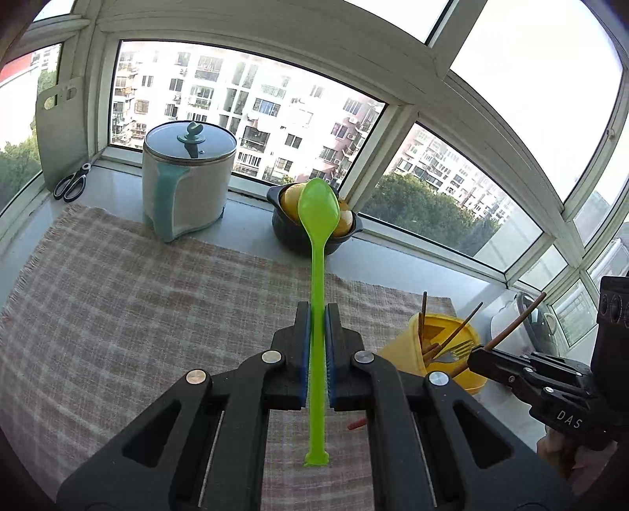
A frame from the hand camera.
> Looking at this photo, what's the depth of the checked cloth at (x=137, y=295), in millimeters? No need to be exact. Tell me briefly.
It's roughly 272 mm from the lens.
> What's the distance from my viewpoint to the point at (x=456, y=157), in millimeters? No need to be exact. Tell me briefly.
About 506 mm from the camera.
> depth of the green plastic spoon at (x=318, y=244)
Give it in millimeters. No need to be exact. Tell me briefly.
133 mm from the camera.
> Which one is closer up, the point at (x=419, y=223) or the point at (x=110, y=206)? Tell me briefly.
The point at (x=110, y=206) is the nearer one.
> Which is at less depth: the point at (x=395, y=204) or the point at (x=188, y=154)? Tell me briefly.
The point at (x=188, y=154).
